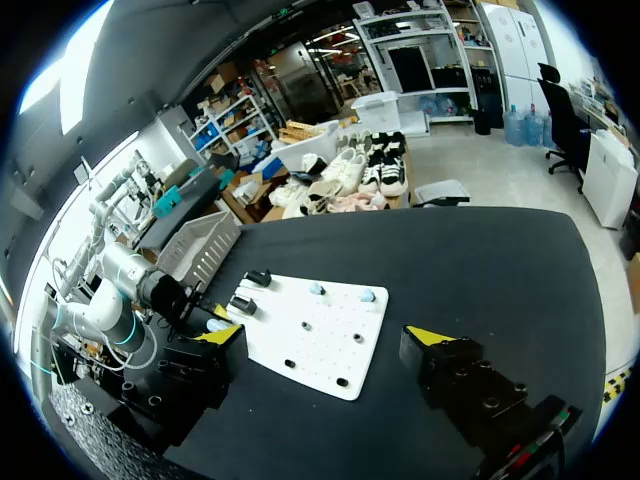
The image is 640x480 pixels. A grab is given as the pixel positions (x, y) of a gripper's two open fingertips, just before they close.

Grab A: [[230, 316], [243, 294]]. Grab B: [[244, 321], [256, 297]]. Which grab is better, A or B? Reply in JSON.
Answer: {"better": "B", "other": "blocked"}

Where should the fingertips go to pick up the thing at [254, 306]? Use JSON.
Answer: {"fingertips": [[243, 319], [247, 295]]}

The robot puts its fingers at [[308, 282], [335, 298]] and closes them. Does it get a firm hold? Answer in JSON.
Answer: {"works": true}

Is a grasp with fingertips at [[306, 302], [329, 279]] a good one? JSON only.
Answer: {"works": true}

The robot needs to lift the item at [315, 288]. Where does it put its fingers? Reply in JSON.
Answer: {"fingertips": [[312, 301], [326, 282]]}

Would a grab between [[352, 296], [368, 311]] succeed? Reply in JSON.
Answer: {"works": false, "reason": "misses"}

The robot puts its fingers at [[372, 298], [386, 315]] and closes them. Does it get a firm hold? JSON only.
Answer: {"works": false, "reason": "finger_hits_object"}

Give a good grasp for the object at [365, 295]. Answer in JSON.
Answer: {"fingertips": [[366, 280], [370, 314]]}

